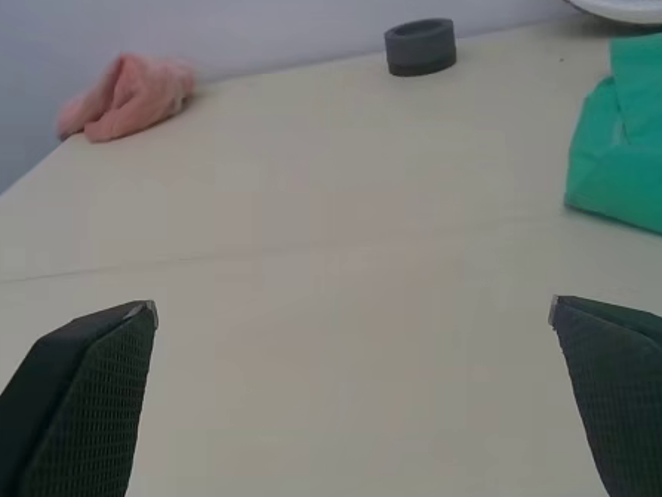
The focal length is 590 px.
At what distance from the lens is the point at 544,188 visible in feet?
1.025

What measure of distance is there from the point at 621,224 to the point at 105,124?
461mm

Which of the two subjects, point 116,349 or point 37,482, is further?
point 116,349

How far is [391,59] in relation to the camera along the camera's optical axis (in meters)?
0.538

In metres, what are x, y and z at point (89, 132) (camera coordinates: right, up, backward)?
(-0.237, 0.114, -0.566)

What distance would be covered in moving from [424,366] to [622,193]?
0.134 metres

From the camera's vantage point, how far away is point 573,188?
0.290m

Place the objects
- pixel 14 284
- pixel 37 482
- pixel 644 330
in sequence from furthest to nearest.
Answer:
1. pixel 14 284
2. pixel 644 330
3. pixel 37 482

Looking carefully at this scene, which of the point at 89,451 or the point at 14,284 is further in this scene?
the point at 14,284

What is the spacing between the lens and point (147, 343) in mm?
99

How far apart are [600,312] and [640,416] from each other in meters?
0.018

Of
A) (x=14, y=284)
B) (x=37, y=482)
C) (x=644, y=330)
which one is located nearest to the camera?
(x=37, y=482)

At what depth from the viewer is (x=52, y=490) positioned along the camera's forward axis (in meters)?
0.061

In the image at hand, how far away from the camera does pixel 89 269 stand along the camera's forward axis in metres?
0.344

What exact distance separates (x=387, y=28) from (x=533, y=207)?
37.0 centimetres

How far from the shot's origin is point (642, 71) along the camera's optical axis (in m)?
0.394

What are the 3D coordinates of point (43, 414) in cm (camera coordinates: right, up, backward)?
(-3.1, -1.8, -6.2)

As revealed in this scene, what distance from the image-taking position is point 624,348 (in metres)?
0.081

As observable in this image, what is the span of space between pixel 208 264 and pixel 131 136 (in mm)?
294

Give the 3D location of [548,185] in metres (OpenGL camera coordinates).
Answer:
(0.115, 0.033, -0.315)

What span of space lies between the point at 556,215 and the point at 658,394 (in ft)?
0.751

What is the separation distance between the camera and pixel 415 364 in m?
0.219

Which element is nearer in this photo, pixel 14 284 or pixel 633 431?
pixel 633 431
